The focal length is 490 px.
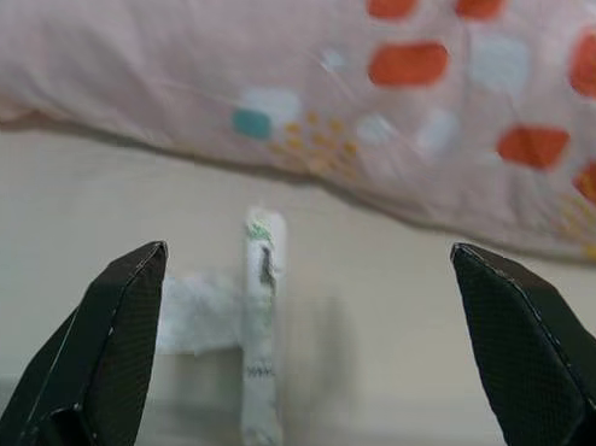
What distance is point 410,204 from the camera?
0.30m

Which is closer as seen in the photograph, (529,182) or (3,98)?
(529,182)

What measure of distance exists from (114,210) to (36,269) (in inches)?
2.68

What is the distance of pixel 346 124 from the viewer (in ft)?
0.90

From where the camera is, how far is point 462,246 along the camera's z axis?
4.57 inches

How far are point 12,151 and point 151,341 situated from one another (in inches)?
14.87

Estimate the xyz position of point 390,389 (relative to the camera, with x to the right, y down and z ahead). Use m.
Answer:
(0.053, 0.095, 0.289)

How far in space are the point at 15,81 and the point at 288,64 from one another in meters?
0.20

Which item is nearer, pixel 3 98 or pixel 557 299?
pixel 557 299

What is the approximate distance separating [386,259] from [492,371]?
0.23m

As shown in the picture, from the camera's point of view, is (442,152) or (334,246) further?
(334,246)

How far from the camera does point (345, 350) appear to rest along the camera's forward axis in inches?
11.86

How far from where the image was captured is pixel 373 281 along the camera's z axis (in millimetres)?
319

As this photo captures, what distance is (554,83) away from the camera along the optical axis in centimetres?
22.6

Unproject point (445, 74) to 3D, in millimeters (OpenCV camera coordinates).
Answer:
(73, -74, 242)

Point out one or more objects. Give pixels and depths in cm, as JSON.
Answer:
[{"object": "wrapper", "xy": [261, 344], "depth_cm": 29.9}]

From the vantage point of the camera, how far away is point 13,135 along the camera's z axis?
1.335 feet

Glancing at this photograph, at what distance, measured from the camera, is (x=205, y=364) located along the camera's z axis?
0.30m
